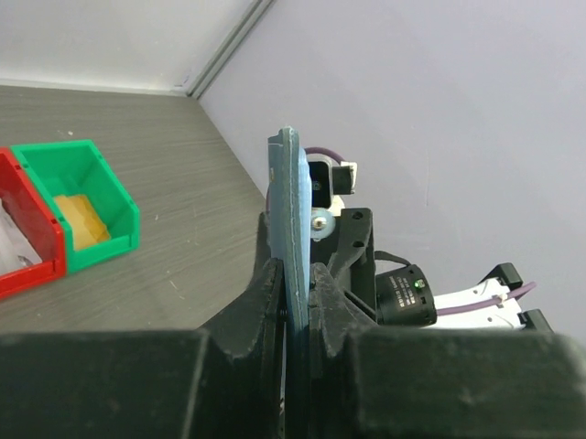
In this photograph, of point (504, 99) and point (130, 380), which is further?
point (504, 99)

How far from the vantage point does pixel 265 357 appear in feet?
0.29

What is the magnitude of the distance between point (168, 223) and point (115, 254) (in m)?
0.15

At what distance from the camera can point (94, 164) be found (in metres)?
0.61

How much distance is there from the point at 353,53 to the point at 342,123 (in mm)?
145

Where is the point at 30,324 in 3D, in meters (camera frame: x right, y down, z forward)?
(-0.327, 0.131, 0.492)

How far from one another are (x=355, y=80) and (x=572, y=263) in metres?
0.55

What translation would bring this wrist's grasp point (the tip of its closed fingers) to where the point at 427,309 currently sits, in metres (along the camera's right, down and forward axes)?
(0.111, 0.056, 0.176)

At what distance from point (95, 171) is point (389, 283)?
0.50 meters

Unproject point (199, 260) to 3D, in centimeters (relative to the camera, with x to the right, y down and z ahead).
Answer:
(-17.4, 7.5, 73.6)

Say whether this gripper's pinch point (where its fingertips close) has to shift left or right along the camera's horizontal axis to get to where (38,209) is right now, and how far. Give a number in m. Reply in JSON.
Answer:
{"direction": "left", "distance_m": 0.323}

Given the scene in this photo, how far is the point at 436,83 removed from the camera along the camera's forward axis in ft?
2.52

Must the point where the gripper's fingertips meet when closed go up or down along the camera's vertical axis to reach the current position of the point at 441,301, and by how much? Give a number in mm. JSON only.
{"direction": "down", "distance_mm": 71}

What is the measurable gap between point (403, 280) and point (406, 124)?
55.5cm

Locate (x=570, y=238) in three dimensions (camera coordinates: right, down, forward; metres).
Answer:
(0.509, 0.034, 0.709)

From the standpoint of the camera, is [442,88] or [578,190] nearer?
[578,190]

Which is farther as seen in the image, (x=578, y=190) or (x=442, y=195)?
(x=442, y=195)

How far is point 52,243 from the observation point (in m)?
0.51

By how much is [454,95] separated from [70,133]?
713 mm

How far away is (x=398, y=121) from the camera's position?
81.9cm

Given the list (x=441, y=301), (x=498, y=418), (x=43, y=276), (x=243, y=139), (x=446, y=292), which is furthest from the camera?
(x=243, y=139)

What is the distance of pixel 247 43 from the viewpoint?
3.147 feet

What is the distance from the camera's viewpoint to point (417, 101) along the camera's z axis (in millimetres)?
793

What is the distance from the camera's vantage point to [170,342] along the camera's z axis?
0.123 feet

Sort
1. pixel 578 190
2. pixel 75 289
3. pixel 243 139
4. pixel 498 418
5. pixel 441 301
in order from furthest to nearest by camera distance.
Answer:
pixel 243 139, pixel 578 190, pixel 75 289, pixel 441 301, pixel 498 418

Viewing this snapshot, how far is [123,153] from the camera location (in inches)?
29.94

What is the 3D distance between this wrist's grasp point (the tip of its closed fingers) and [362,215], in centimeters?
14.5
